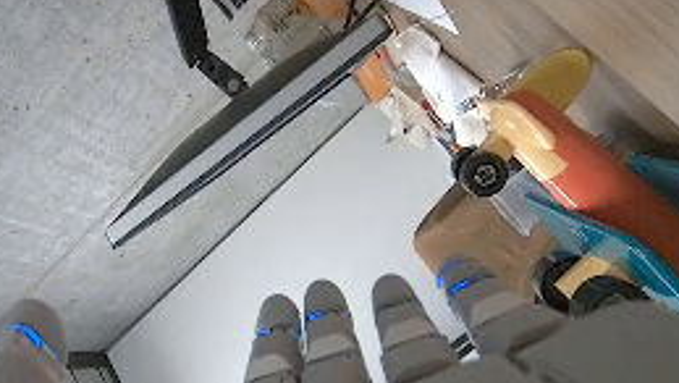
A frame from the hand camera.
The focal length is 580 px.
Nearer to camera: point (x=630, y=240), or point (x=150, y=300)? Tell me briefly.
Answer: Looks like point (x=630, y=240).
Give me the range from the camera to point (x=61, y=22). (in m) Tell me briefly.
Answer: Approximately 1.19 metres.
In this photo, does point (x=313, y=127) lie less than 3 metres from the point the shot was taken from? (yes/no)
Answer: yes
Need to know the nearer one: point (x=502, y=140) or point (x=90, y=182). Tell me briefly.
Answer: Point (x=502, y=140).
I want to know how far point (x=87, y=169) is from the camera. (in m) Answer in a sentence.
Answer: It's 1.57 metres away.
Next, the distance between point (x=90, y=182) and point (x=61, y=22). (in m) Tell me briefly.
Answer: Around 0.55 metres, point to point.
